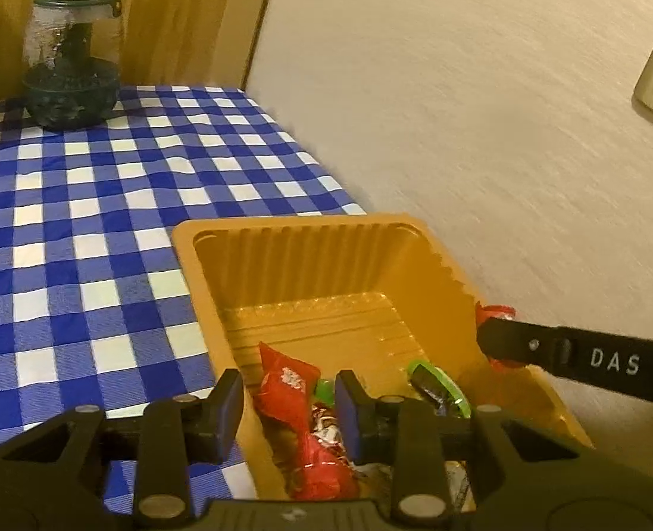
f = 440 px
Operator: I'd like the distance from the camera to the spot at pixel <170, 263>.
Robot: I'd say 341 mm.
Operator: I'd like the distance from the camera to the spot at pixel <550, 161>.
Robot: I'd say 309 mm.
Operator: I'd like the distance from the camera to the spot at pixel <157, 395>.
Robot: I'd say 254 mm.
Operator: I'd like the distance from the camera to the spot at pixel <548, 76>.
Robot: I'd say 293 mm.
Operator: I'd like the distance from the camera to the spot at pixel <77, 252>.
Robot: I'd say 316 mm.
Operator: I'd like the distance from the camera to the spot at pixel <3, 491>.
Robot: I'd say 50 mm.
